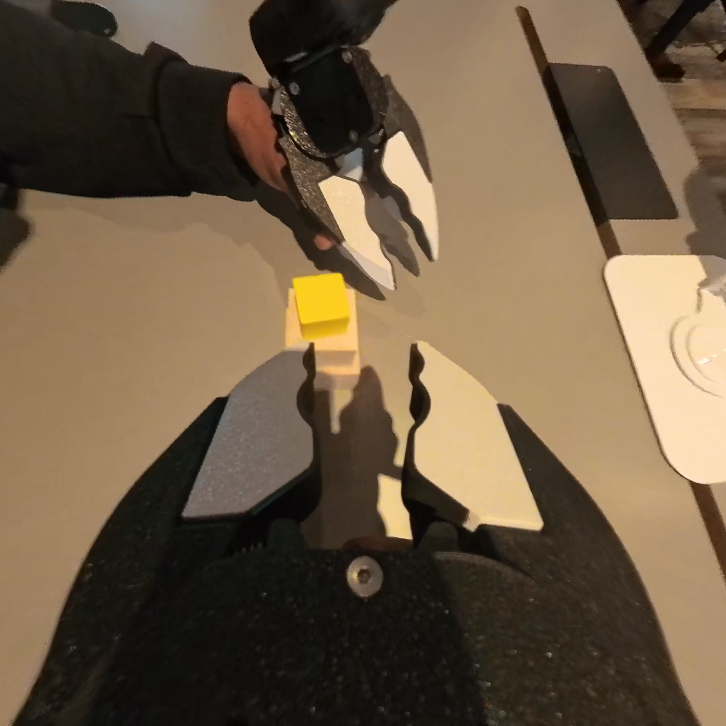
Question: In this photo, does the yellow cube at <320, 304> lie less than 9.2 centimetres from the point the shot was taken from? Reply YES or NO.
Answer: NO.

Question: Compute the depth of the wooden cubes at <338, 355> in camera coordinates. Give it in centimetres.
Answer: 18.3

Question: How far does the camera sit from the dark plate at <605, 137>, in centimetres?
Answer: 38.1

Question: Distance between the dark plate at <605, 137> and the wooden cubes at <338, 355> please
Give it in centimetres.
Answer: 46.7

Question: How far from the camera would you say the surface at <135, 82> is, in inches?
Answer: 8.9

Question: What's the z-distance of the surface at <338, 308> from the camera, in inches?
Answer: 6.0

